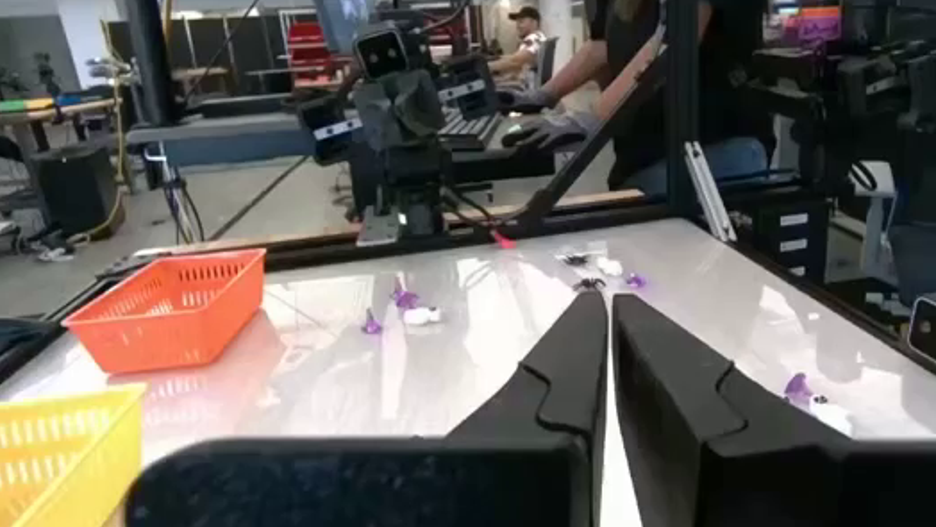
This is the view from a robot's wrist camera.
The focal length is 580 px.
The straight-line distance between the gripper tips and the yellow basket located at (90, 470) is 34.6 cm.
